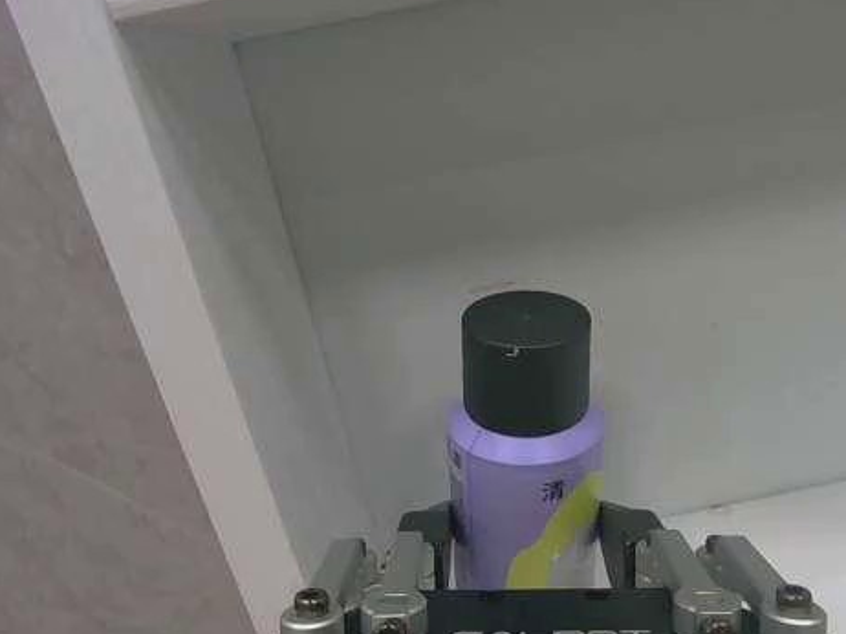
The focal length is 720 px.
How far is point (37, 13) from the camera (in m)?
0.135
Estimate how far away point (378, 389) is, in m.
0.271
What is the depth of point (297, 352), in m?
0.230
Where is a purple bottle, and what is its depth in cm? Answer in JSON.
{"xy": [526, 433], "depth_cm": 18.7}
